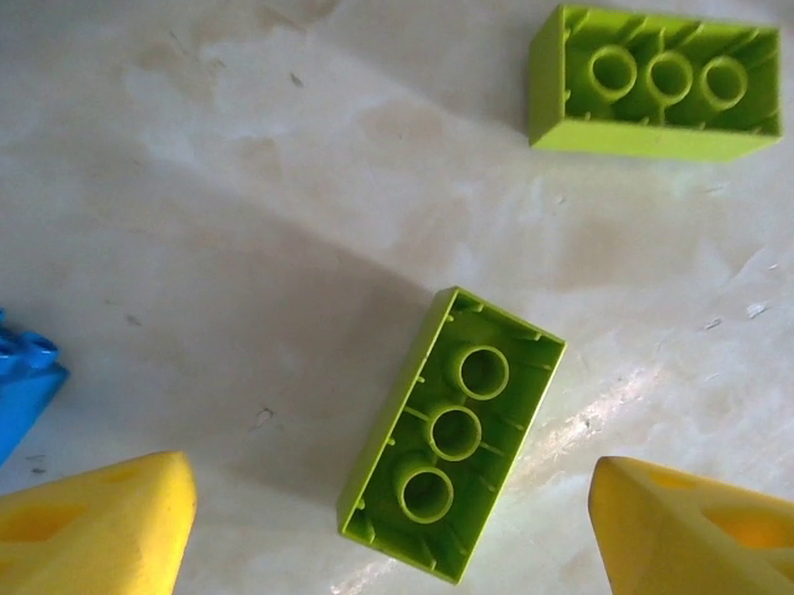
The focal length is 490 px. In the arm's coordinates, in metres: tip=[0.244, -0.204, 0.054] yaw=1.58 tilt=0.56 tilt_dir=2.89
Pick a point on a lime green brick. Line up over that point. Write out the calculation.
Lime green brick: at (453, 434)
Going straight down, the gripper lands at: (375, 450)
Offset right in the image ≈ 0.020 m
Offset up in the image ≈ 0.004 m
Image right, in the arm's axes = (cos(yaw), sin(yaw)) = (cos(1.58), sin(1.58)) = (-0.009, 1.000)
Image up, in the arm's axes = (-sin(yaw), cos(yaw)) = (-1.000, -0.009)
Move = offset right × image right + offset up × image up = 0.020 × (-0.009, 1.000) + 0.004 × (-1.000, -0.009) = (-0.004, 0.020) m
Goal = tip + move = (0.244, -0.204) + (-0.004, 0.020) = (0.240, -0.184) m
Length of the move = √((-0.004)² + 0.020²) = 0.02040 m
Already lined up (within 0.02 m)? 0.02040 ≥ 0.02, so no
